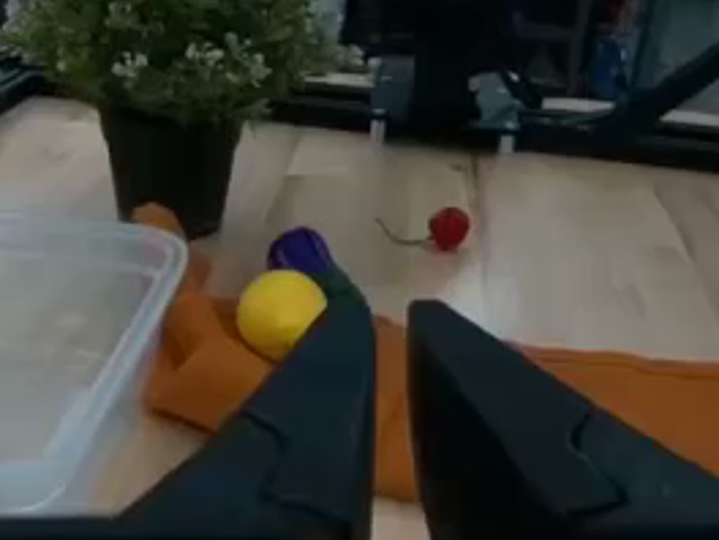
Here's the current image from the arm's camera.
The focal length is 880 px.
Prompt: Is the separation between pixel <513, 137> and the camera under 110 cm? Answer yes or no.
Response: Yes

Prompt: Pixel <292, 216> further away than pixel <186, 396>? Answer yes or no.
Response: Yes

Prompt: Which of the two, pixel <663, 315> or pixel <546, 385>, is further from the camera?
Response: Pixel <663, 315>

